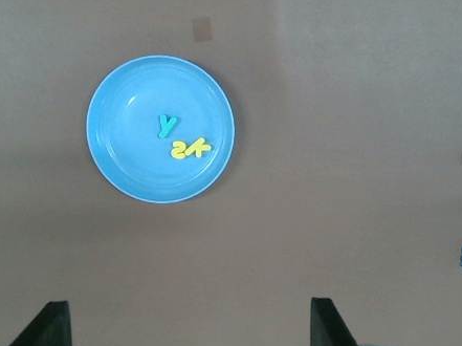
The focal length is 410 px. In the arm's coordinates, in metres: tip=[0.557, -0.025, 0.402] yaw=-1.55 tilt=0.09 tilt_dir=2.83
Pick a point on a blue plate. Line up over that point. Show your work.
Blue plate: at (148, 88)
Going straight down, the gripper lands at: (219, 148)
Error right in the picture ≈ -0.094 m
Error up in the picture ≈ 0.083 m
Picture right, in the arm's axes = (cos(yaw), sin(yaw)) = (cos(-1.55), sin(-1.55)) = (0.021, -1.000)
Picture up, in the arm's axes = (-sin(yaw), cos(yaw)) = (1.000, 0.021)
Move = error right * picture right + error up * picture up = -0.094 * (0.021, -1.000) + 0.083 * (1.000, 0.021) = (0.081, 0.096) m
Goal = tip + move = (0.557, -0.025) + (0.081, 0.096) = (0.638, 0.071) m
Length of the move = sqrt(0.081^2 + 0.096^2) = 0.126 m
Lined up already (within 0.02 m)? 0.126 >= 0.02, so no
